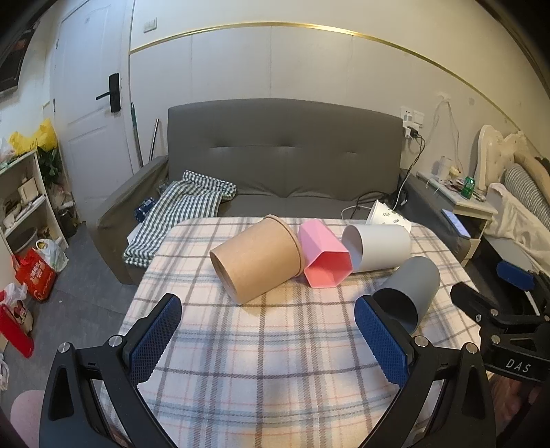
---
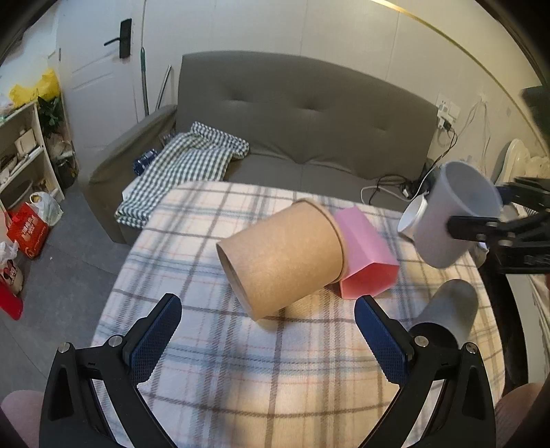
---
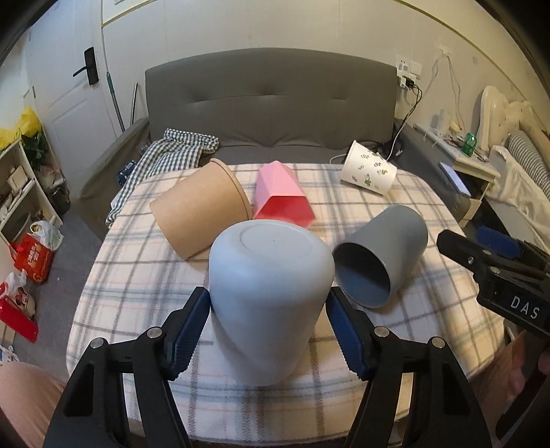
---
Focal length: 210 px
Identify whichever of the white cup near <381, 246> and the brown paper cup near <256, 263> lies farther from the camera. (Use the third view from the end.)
white cup
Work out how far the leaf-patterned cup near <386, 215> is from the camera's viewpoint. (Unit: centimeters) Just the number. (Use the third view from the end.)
32.7
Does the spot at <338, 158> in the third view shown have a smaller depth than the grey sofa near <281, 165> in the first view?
Yes
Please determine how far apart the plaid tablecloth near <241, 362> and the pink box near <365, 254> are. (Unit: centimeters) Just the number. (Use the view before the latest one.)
14.5
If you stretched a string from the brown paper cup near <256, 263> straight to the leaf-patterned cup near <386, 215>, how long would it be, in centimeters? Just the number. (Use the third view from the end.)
25.3
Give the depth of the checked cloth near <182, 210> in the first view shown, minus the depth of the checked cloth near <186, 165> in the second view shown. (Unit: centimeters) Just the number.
10.7
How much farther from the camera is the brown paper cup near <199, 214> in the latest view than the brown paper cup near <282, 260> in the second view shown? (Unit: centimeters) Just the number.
4.3
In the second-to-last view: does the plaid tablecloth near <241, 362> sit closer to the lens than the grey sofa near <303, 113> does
Yes
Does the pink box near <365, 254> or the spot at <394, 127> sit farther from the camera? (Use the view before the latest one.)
spot at <394, 127>
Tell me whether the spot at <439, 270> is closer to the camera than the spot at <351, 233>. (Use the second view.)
No
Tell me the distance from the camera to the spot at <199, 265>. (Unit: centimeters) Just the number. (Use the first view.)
30.4
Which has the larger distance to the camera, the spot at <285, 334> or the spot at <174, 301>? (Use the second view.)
spot at <285, 334>
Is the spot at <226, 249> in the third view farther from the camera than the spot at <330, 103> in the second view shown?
No
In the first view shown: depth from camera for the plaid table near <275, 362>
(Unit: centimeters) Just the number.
19.1
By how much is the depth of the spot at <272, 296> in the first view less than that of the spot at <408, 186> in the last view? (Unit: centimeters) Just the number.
6.4
